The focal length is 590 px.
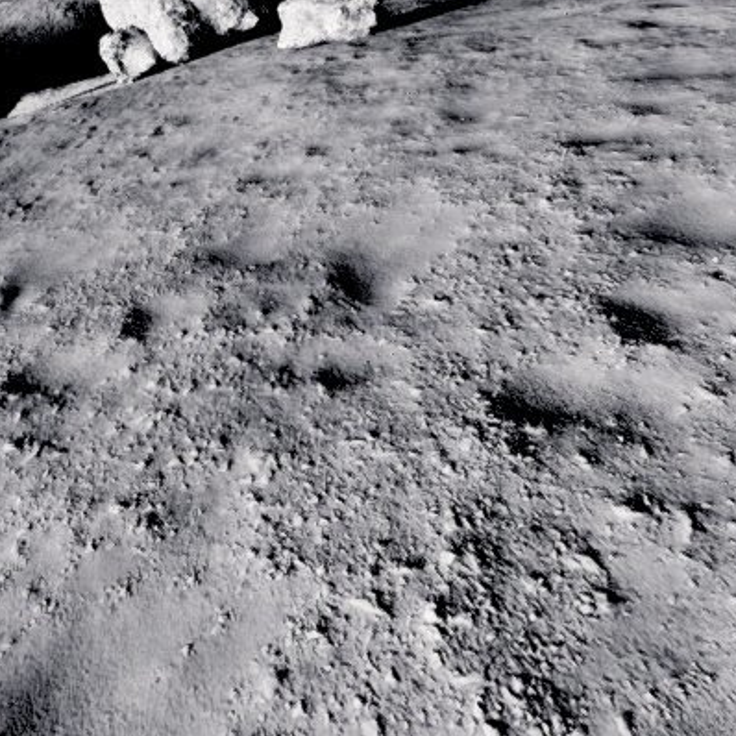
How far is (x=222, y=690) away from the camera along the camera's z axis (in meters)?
2.53

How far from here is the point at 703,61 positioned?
24.8ft

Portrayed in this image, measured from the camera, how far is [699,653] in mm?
2151

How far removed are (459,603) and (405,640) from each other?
0.29 metres

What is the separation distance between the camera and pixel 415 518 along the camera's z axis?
2996 millimetres

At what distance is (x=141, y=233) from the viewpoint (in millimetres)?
7342

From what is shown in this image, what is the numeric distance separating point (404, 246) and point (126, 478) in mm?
3051

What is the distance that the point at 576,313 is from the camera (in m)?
4.02

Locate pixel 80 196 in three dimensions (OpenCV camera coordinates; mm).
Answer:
(-4235, -2490, 9325)

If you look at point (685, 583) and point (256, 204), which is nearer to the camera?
point (685, 583)

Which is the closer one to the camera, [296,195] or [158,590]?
[158,590]

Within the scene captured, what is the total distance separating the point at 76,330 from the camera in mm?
5646

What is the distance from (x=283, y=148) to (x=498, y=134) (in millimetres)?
3237

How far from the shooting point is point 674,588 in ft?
7.78

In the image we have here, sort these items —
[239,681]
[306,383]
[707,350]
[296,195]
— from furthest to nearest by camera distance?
[296,195] > [306,383] > [707,350] > [239,681]

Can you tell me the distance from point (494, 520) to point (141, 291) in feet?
14.7

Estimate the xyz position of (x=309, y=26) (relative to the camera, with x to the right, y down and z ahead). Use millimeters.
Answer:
(-1454, -8831, 16380)

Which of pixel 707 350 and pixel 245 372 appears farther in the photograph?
pixel 245 372

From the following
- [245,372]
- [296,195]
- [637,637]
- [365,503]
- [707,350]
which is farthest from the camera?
[296,195]

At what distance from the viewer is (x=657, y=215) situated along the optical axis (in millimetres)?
4777

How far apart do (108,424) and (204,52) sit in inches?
903

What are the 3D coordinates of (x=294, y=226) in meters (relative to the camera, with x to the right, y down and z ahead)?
(-0.75, -1.46, 6.42)

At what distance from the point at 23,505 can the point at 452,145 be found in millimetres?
5857
